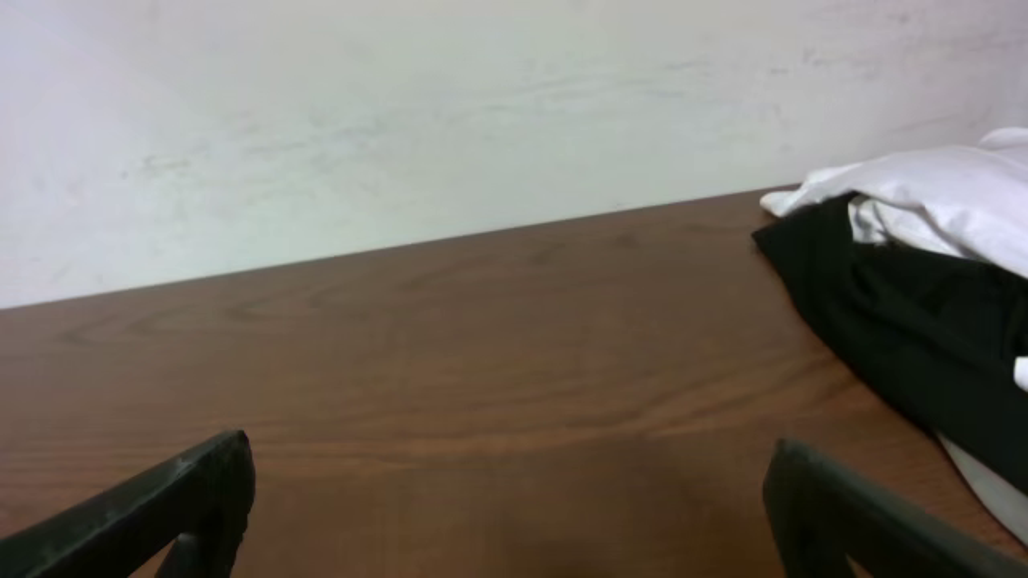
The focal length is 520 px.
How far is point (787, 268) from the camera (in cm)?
42.6
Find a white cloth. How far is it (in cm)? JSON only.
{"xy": [940, 203], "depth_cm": 33.8}
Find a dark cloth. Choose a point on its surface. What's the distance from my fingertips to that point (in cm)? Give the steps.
Where the fingertips would meet: at (508, 477), depth ≈ 9.5 cm
Dark cloth: at (916, 312), depth ≈ 30.1 cm
Ahead = object depth - fingertip depth = 30.1 - 9.5 = 20.6 cm
Right of the fingertips ≈ 23.8 cm
Down from the fingertips ≈ -2.0 cm
Distance = sqrt(ahead^2 + right^2 + down^2) = sqrt(20.6^2 + 23.8^2 + (-2.0)^2) = 31.5 cm
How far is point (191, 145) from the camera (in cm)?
56.9
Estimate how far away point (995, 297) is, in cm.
29.0
